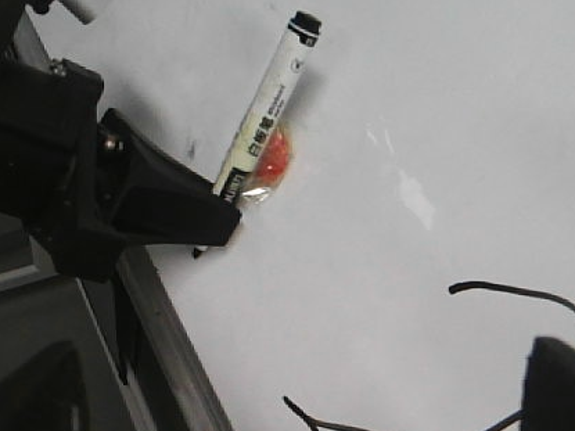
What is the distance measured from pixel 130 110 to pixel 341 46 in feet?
0.49

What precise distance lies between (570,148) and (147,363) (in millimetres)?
241

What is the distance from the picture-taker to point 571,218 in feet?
0.84

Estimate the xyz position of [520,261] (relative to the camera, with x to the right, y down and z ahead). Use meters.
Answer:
(0.091, 0.018, 0.263)

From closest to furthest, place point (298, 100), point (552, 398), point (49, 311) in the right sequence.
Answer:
point (552, 398)
point (298, 100)
point (49, 311)

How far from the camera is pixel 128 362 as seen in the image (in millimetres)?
424

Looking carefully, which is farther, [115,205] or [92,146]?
[115,205]

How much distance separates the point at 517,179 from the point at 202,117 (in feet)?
0.60

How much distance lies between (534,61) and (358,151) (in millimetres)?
87

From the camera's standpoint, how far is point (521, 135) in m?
0.28

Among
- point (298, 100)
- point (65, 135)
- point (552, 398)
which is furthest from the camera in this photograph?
point (298, 100)

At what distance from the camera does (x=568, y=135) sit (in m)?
0.26

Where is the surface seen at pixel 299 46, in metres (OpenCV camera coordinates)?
(0.006, -0.079, 0.316)

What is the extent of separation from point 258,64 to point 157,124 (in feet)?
0.25

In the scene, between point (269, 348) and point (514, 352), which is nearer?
point (514, 352)

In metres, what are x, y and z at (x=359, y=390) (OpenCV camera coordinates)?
(0.031, 0.074, 0.288)

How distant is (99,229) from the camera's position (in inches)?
10.02

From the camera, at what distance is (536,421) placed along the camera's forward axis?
3.86 inches

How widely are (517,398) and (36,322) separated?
1368mm

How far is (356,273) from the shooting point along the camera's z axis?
0.994ft

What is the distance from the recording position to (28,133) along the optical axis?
266 millimetres

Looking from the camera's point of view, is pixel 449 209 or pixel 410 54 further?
pixel 410 54

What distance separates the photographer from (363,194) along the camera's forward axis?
0.31 m
